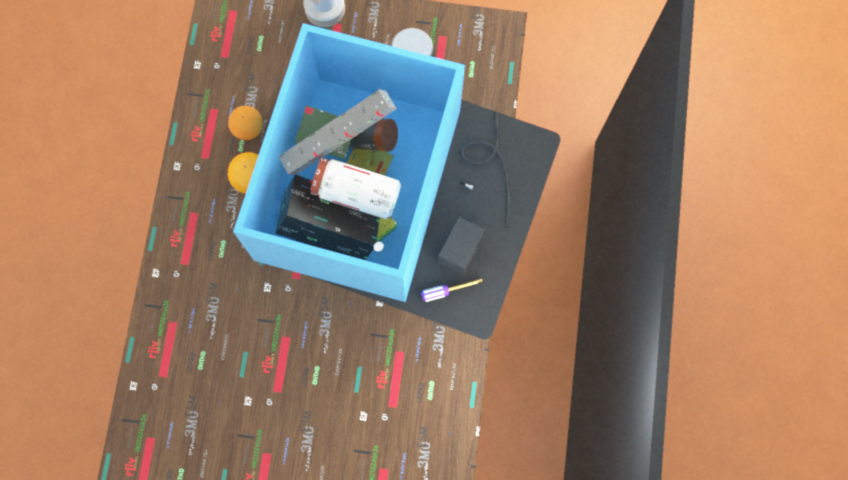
What distance is the jar @ (355, 188) from the camera at (centimeters)? Format: JSON -> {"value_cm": 173}
Which is farther from the spot the photo was taken from, the box @ (461, 246) or the point at (835, 460)? Format: JSON -> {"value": "point at (835, 460)"}
Can you tell if the screwdriver @ (445, 290) is more than 100 centimetres away from the camera? Format: JSON -> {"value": true}
Camera-to-point at (301, 94) range (centimeters)? Format: JSON -> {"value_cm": 186}
Checking: how far is the point at (468, 263) from my camera right now (centimeters)? Format: JSON -> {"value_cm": 186}
What is the depth value of the point at (247, 139) (centimeters)? Format: JSON -> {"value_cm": 193}
